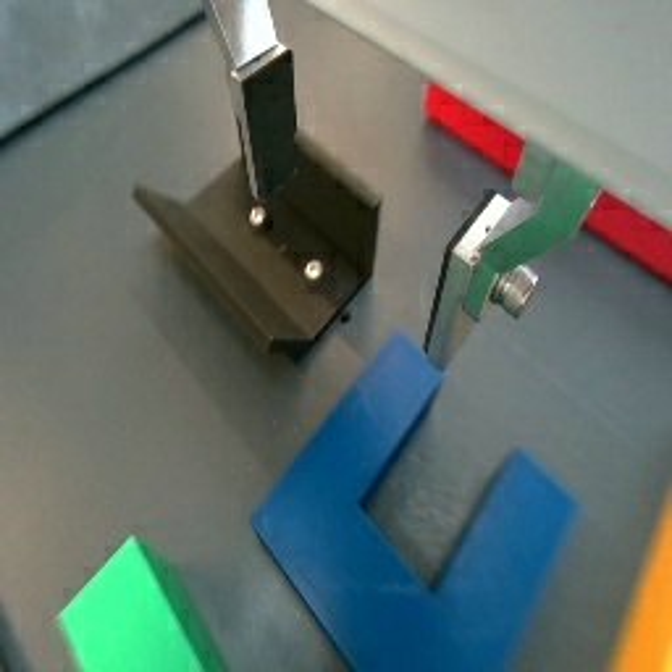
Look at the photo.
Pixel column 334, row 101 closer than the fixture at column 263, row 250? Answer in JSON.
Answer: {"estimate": false}
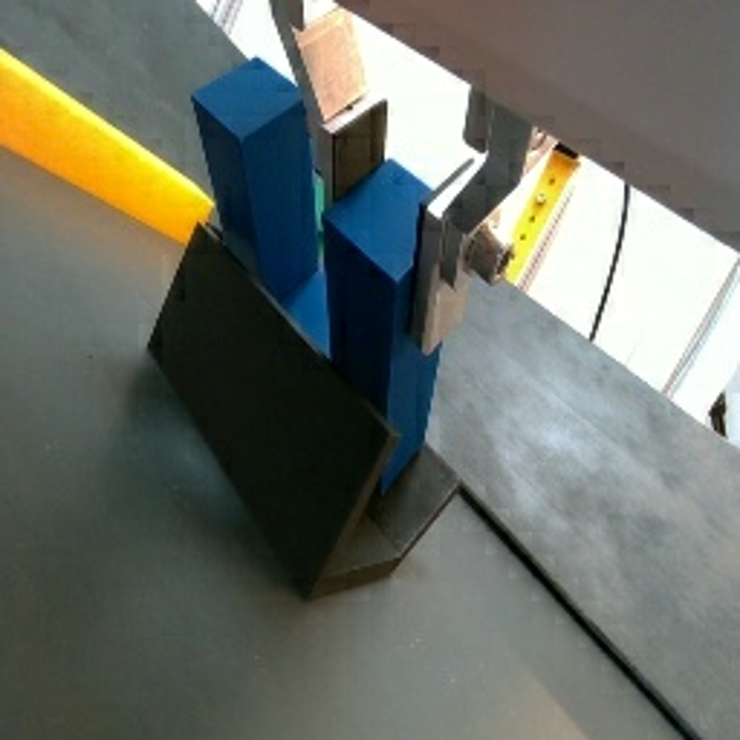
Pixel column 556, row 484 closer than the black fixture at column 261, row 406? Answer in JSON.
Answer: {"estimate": false}
